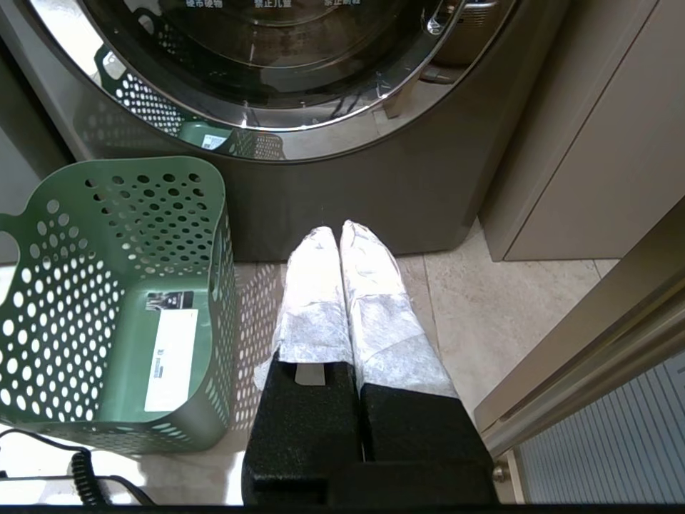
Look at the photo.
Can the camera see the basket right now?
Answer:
Yep.
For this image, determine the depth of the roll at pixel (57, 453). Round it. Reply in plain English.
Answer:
I don't see the roll anywhere in the frame.
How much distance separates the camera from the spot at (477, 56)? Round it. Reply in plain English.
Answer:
The depth is 22 inches.
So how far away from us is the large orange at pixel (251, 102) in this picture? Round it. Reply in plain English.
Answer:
This photo doesn't show any large orange.
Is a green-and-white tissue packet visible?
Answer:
Nope.
